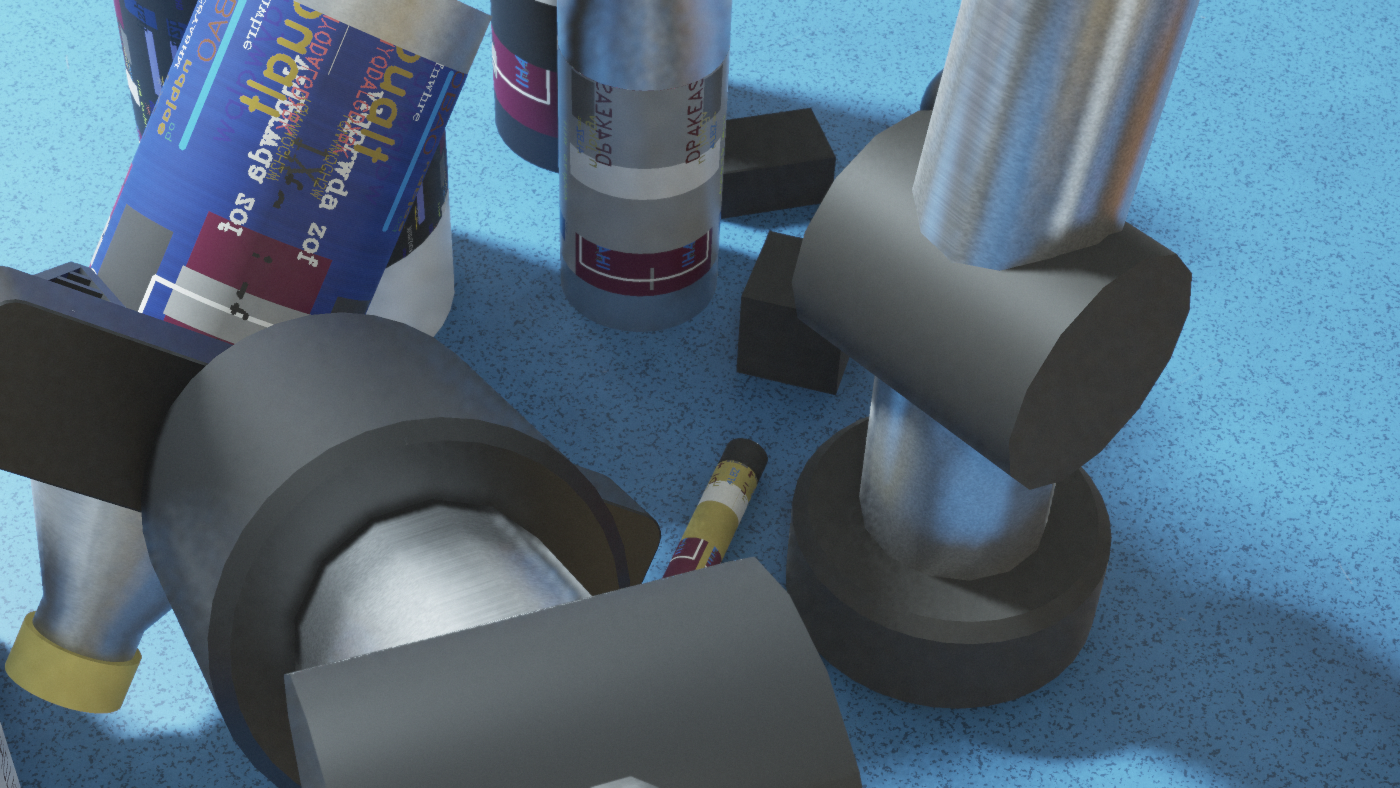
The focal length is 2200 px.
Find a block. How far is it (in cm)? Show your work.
Position in the image: (775, 163)
Opposite edges: (768, 114), (781, 209)
Size in the image = sqrt((781 - 768)^2 + (209 - 114)^2) = 96 px
Real size ≈ 3.2 cm
Distance from the camera = focal length * real size / size in the image = 2200 * 3.2 / 96 = 73.3 cm
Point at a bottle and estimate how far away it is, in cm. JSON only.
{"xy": [240, 248], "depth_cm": 50.0}
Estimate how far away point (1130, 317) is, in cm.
50.8
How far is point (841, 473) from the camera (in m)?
0.593
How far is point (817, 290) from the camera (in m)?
0.528
